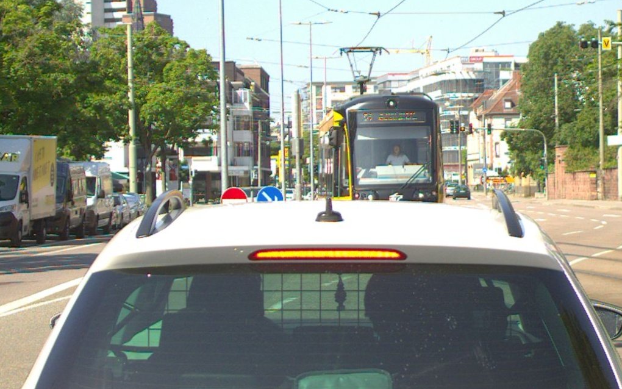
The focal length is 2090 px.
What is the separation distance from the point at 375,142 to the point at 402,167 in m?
1.94

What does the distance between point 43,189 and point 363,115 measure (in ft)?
43.6

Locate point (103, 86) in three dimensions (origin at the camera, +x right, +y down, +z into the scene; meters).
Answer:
(-7.37, -3.81, 74.62)

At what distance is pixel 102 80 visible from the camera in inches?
2942

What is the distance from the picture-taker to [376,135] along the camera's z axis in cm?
4860

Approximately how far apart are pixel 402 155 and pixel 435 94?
5.57 ft

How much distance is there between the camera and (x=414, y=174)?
48306 mm

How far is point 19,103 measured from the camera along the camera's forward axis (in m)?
64.8

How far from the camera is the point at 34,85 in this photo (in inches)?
2617

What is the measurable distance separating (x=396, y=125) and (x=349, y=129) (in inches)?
54.5

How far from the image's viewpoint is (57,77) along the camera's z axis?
6674cm

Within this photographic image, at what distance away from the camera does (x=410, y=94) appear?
163 feet

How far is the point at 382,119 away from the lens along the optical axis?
47.9 metres

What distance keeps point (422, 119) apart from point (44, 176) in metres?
15.2

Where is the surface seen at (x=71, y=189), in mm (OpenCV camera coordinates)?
(-7190, -128, 63147)

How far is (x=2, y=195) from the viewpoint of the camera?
54.6 metres

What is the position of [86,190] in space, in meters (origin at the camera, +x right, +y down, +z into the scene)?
(-7.15, -0.12, 67.09)
